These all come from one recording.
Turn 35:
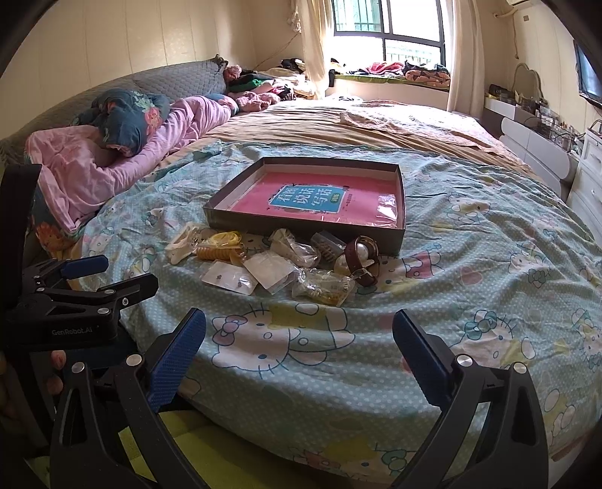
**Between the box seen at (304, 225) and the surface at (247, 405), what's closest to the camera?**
The surface at (247, 405).

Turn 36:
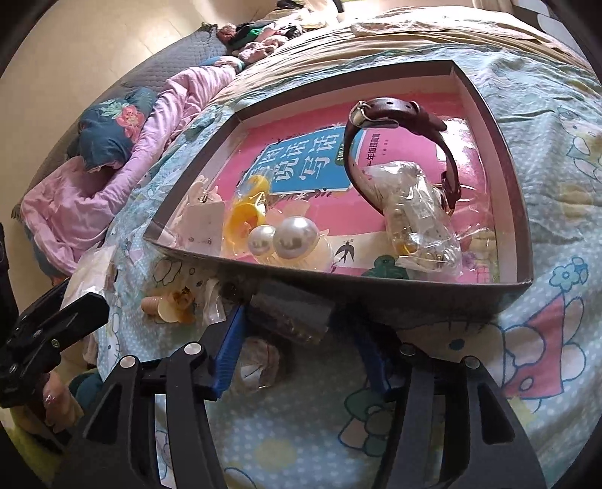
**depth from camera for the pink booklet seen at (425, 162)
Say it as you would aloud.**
Thirteen centimetres.

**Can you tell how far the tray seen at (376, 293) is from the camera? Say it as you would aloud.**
Eight centimetres.

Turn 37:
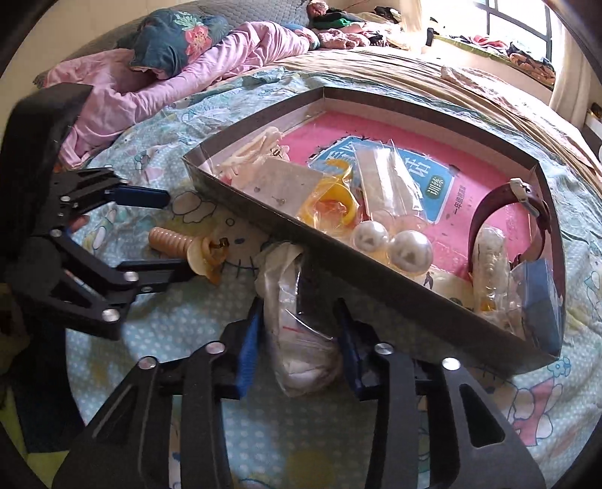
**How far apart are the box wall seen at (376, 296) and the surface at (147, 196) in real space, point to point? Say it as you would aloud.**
Nineteen centimetres.

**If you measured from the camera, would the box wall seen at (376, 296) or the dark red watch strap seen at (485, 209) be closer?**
The dark red watch strap.

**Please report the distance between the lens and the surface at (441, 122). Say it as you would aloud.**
Twenty centimetres.

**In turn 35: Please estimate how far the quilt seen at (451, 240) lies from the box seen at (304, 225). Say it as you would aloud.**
Twenty-one centimetres.

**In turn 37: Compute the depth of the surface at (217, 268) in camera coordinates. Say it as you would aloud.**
Fourteen centimetres.

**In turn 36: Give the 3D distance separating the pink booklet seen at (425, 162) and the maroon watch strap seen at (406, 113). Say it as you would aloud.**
Eight centimetres.

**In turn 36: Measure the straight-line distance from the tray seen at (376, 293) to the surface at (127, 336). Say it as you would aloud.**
Twenty-five centimetres.

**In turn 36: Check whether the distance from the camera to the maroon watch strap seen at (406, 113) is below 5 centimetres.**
Nope.

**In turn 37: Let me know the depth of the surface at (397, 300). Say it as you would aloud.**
Ten centimetres.

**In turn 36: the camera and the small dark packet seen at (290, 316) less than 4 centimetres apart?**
Nope.

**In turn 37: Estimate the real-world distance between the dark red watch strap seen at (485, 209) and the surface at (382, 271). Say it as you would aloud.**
Six centimetres.

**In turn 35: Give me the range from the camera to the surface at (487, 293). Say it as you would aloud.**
Twenty centimetres.

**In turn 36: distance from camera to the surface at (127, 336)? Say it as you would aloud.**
Eighteen centimetres.

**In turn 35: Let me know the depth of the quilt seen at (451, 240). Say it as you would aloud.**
Twenty-eight centimetres.

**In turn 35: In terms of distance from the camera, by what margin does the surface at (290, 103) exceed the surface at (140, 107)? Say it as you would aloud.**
Ninety-nine centimetres.

